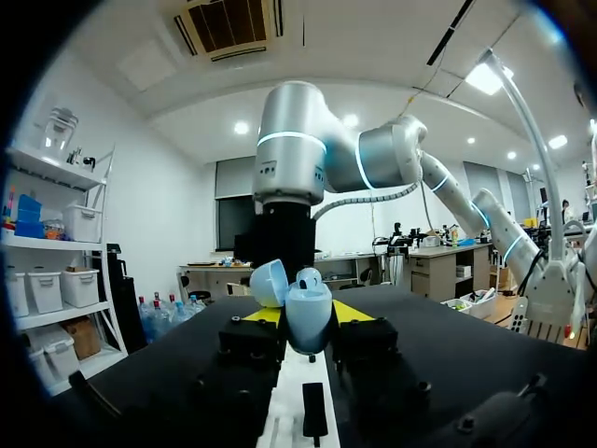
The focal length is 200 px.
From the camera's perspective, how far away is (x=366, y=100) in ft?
6.037

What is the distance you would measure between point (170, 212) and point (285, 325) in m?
2.813

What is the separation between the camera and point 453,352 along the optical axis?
0.631 feet

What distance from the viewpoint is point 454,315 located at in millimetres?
314

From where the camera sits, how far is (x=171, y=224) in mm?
2207

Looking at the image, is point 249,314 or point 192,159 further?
point 192,159

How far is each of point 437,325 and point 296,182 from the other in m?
0.383

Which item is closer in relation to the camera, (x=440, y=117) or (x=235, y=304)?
(x=235, y=304)

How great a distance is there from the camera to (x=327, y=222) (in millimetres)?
3064

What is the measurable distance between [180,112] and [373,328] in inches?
101.37

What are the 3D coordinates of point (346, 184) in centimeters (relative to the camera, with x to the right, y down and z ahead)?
(5.8, -6.5, 28.6)

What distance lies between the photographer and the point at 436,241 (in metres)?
2.379

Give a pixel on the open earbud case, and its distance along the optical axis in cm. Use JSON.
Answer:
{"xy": [308, 325], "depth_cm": 9.5}

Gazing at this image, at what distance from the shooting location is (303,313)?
9.6cm

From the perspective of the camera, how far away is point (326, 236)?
3022 mm

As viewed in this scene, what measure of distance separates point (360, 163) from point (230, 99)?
212.4cm

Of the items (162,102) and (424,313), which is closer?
(424,313)

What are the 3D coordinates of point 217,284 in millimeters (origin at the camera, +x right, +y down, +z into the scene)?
(-1450, 908, 2844)
